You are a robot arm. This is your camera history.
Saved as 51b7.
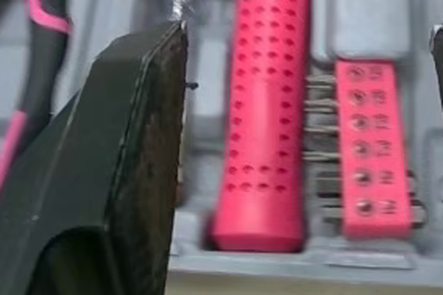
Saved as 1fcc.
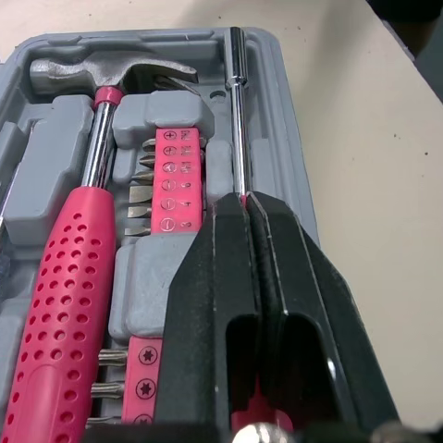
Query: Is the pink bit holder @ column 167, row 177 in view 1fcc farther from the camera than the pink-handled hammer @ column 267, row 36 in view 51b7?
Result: No
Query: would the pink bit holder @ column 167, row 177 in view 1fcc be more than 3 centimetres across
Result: No
